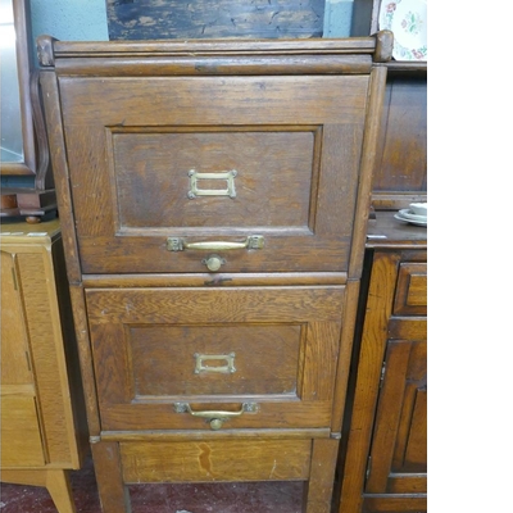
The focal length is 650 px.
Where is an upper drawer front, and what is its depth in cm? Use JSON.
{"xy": [214, 171], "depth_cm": 96.2}
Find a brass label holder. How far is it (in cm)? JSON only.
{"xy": [212, 177], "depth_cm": 96.1}
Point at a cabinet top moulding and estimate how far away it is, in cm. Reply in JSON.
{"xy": [216, 57], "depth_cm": 89.4}
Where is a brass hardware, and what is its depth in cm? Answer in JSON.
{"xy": [214, 244], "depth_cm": 97.4}
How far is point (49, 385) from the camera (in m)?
1.332
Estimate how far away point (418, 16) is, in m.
1.300
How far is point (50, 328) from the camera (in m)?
1.277
